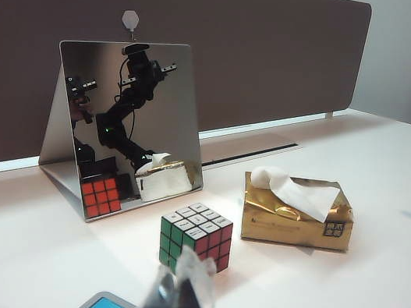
- What's the 3D distance the cube seen at x=197, y=236 to the point at x=371, y=1?
- 115.1 cm
- What's the 3D distance the point at x=385, y=81 to the tissue box seen at x=296, y=218?
- 97.3 cm
- What's the 3D distance the point at x=100, y=267 to the point at x=201, y=122?
- 47.3 cm
- What's the 3D distance the point at x=360, y=163 to the point at x=219, y=220?
- 48.9 cm
- Farther one, the tissue box seen at x=296, y=218 or the cube seen at x=197, y=236?
- The tissue box
- Is the point at x=100, y=267 more remote from the camera than the point at x=385, y=81? (Y/N)
- N
- Tell me if the point at x=219, y=220 is nearer to the camera than 20 cm. (Y/N)
- N
